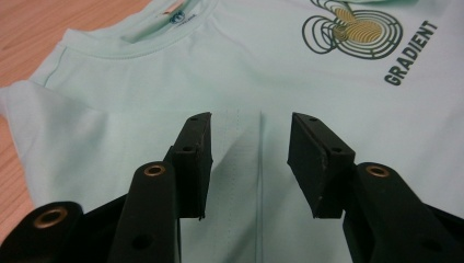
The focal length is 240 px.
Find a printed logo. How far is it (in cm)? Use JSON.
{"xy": [362, 32], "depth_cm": 16.4}
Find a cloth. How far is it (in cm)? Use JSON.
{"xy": [354, 64], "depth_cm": 15.1}
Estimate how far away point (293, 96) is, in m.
0.140
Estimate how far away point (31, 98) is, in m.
0.124
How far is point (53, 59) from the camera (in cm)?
15.9
